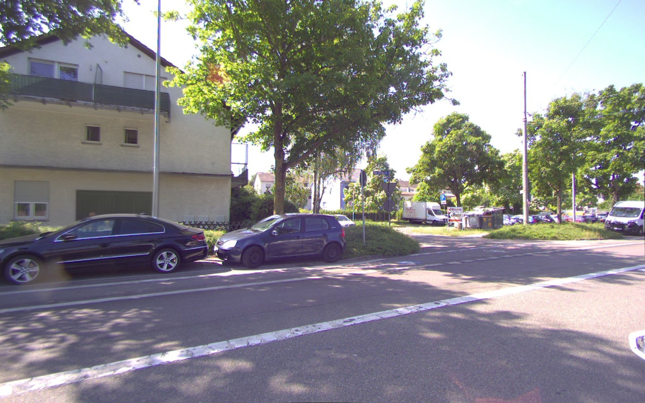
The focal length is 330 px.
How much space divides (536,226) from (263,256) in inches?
765

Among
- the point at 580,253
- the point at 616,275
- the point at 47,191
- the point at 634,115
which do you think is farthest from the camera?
the point at 634,115

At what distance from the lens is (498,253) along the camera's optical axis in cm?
1152

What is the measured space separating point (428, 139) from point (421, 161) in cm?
213

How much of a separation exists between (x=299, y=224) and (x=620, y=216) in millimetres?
26750

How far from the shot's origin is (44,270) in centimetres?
715

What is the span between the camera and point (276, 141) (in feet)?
42.9

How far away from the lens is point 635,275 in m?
7.43

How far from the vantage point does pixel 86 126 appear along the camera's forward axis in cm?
1640

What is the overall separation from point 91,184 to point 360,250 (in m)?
13.5

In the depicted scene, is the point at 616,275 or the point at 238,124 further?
the point at 238,124

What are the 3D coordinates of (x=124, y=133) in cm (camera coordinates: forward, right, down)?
(1721, -1044, -350)

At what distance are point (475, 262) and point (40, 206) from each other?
18591mm

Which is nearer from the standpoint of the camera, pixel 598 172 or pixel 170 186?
pixel 170 186

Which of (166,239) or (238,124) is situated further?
(238,124)

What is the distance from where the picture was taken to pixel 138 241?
797cm

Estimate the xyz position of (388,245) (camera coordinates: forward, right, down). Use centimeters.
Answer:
(1231, 237, 150)

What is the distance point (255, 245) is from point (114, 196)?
11.0m

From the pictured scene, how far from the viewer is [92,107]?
49.5 feet

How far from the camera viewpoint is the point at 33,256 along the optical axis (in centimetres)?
706

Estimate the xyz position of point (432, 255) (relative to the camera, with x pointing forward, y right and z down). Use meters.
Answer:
(11.20, 3.64, 1.69)

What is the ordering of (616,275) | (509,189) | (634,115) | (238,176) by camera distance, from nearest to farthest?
(616,275) < (238,176) < (634,115) < (509,189)

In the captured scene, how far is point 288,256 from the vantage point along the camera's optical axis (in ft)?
34.3
